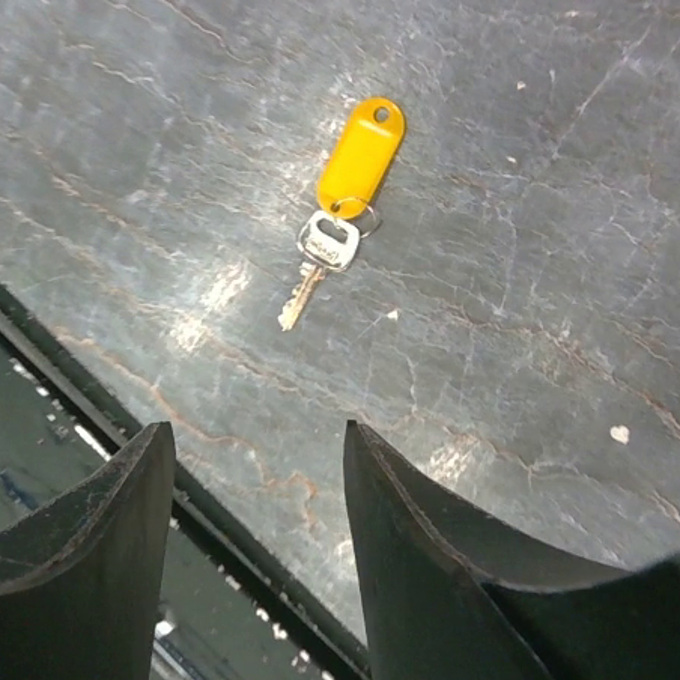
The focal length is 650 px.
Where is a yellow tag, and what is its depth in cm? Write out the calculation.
Position in the image: (373, 131)
Opposite edges: (334, 213), (389, 100)
Size in pixels = √((389 - 334)² + (213 - 100)²) = 126 px
Real size ≈ 4.8 cm
Depth = focal length · real size / size in pixels = 650 · 4.8 / 126 = 24.8 cm
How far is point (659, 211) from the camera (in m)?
0.23
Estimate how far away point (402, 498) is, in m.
0.10
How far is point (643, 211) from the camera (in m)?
0.23
